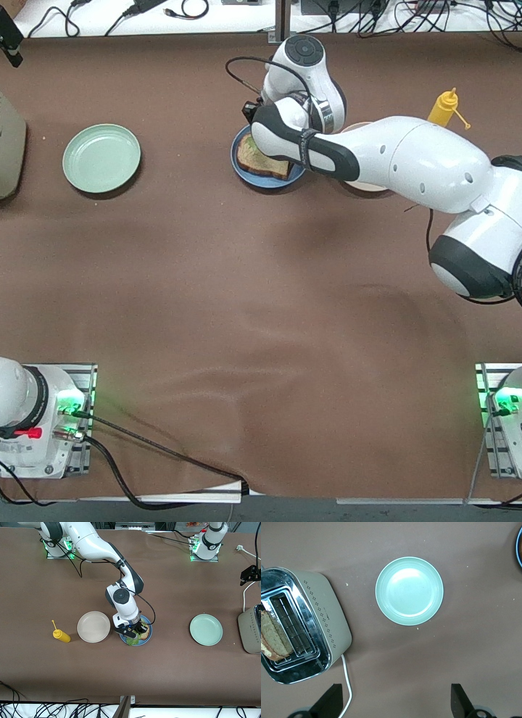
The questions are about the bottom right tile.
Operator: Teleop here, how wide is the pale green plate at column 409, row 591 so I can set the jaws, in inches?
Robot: ~7.9in
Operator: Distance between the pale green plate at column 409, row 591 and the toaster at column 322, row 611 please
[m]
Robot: ~0.245m
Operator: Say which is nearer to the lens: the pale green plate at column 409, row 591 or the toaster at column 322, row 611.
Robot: The toaster
